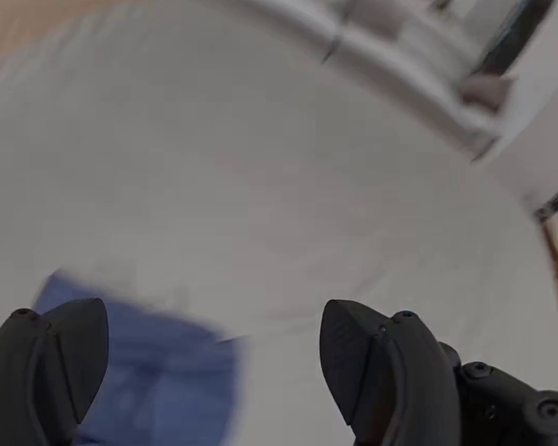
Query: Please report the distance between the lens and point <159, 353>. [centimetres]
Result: 33.4 centimetres
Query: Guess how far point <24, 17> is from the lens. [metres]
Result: 1.068 metres
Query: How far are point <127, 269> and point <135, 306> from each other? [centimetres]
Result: 5.2 centimetres
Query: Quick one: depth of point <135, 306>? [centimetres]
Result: 34.8 centimetres
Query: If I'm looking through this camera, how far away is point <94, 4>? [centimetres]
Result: 144.1 centimetres
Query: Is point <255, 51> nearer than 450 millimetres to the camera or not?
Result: No
